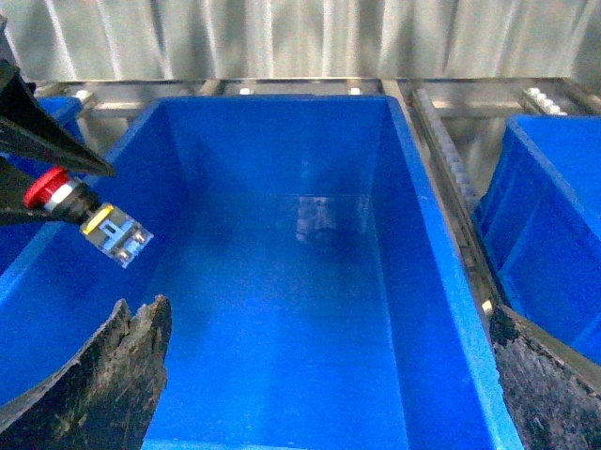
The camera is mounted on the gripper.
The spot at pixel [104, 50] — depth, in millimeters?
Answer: Approximately 951 millimeters
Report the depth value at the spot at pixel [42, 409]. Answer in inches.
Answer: Approximately 2.5 inches
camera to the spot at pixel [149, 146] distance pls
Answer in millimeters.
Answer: Approximately 530 millimeters
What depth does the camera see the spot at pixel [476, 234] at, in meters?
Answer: Approximately 0.530 meters
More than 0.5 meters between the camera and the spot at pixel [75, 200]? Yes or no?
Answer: No
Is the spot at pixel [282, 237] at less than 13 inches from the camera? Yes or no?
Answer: No
